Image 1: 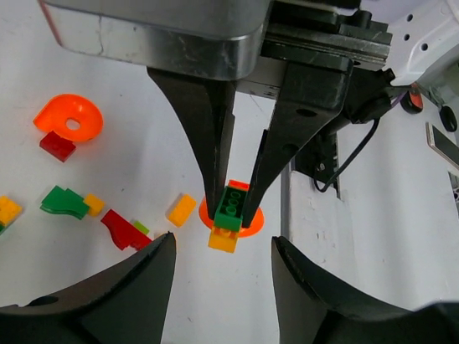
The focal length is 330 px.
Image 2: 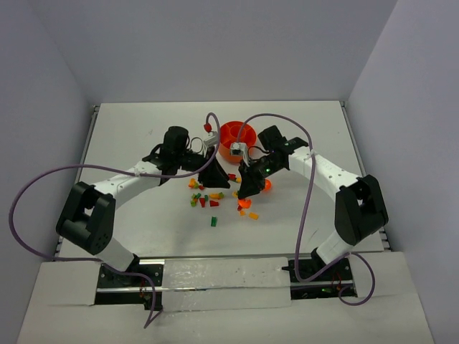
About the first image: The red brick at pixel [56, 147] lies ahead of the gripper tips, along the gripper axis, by 13.1 cm.
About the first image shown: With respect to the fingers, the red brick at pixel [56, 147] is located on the left.
